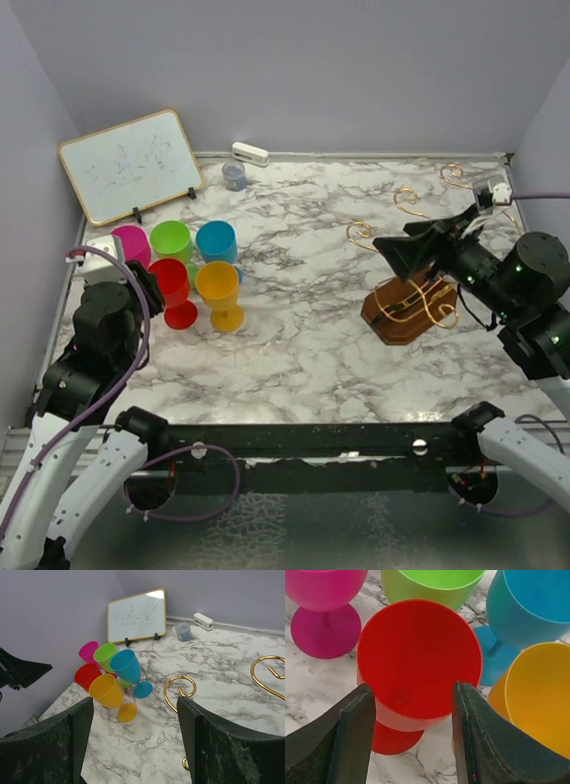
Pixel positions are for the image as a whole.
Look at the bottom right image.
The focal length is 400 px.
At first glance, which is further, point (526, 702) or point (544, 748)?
point (526, 702)

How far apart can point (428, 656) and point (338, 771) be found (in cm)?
20.3

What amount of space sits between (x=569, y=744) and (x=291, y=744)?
24.9 cm

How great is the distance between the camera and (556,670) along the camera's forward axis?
0.985 feet

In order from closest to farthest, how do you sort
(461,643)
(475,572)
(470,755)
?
(470,755) → (461,643) → (475,572)

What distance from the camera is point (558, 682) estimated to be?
0.310 metres

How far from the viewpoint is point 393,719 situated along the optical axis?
0.255 metres

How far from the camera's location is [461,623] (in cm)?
27.2

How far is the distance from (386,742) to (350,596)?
6.01 inches

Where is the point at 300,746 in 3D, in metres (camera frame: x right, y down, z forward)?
(-0.027, 0.015, 0.088)

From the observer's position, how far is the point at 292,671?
1.328ft

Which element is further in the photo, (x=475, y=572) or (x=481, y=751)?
(x=475, y=572)

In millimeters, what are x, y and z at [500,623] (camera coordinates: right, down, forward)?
(60, -44, 321)

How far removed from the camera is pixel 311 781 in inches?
2.81

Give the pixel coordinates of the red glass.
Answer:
[418, 657]

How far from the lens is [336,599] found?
0.306m

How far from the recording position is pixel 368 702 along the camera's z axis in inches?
5.16

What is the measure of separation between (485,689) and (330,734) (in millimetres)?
354
